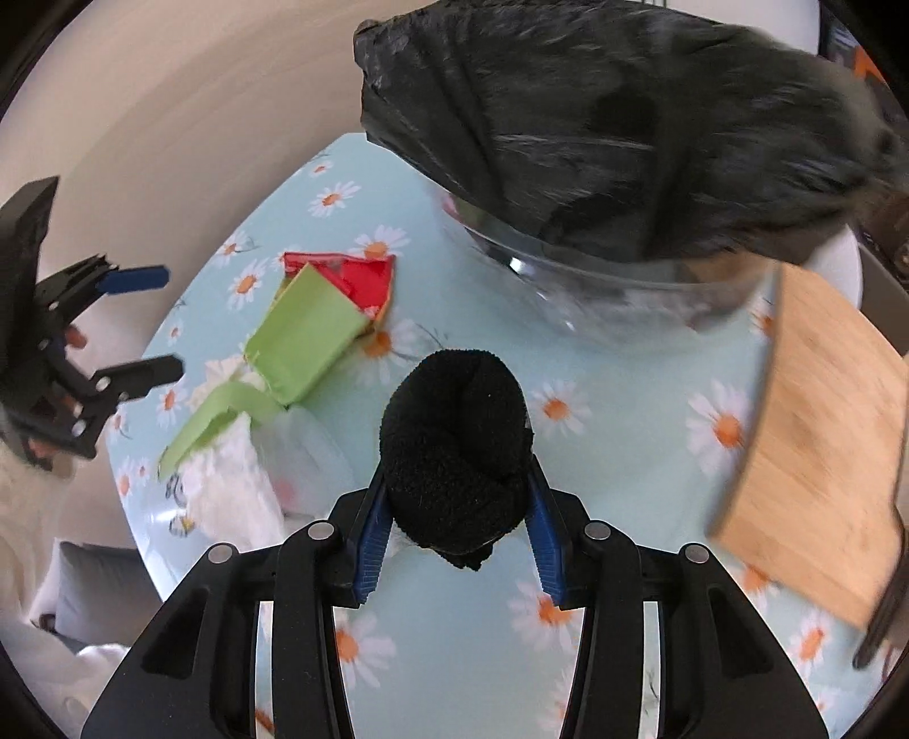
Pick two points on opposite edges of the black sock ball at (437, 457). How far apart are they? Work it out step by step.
True size ≈ 4.6 cm
Opposite edges: (381, 454), (529, 463)
Size in the image = √((529 − 381)² + (463 − 454)²) = 148 px
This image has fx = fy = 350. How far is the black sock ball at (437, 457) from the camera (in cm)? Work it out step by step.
Depth = focal length × true size / size in the image = 350 × 4.6 / 148 = 10.9 cm
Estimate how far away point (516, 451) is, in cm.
10.5
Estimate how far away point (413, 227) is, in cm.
29.2
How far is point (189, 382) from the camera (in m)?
0.290
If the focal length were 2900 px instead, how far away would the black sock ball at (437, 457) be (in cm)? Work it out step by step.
Depth = focal length × true size / size in the image = 2900 × 4.6 / 148 = 90.1 cm
